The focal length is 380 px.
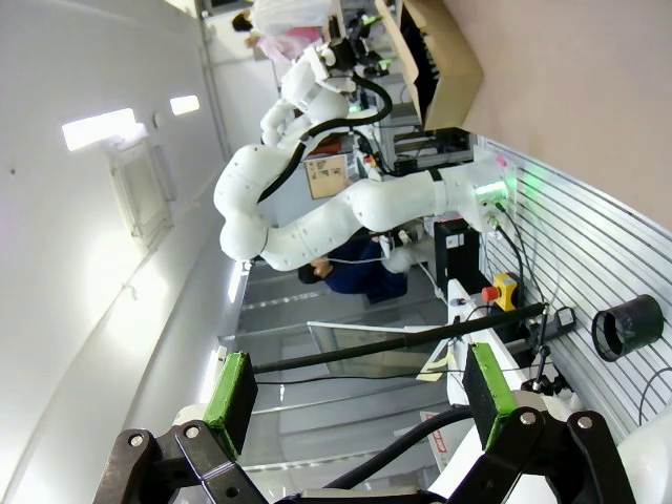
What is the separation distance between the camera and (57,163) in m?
1.83

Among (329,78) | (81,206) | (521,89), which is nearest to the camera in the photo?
(521,89)

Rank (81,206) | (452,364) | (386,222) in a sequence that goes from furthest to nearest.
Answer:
(81,206) → (452,364) → (386,222)

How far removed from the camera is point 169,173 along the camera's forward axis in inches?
135.97

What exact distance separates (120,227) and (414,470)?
2.95 meters

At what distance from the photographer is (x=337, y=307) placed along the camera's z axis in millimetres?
4483

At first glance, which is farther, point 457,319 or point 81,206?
point 81,206

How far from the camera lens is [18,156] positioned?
1477mm

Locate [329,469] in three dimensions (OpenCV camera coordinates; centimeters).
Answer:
(-4.8, 156.1, 255.6)

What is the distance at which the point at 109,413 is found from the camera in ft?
6.37

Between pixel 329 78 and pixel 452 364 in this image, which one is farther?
pixel 452 364

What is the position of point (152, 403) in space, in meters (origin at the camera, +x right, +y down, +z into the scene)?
(-1.360, 1.074, 2.495)

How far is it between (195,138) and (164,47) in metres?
1.28

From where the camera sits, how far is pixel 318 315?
4.43 metres

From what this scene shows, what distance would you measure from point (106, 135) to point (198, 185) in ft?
6.59

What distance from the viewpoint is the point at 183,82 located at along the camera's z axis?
4291 millimetres

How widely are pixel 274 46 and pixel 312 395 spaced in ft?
12.91

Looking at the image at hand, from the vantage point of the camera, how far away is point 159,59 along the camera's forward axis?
355.1 cm

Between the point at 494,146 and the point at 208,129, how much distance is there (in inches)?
198.99

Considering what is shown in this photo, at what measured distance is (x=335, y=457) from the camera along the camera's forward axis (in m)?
2.66

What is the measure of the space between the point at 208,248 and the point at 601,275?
4306 mm

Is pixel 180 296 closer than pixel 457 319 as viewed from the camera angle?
No

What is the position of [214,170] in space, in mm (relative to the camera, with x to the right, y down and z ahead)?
(-1743, -1278, 5257)
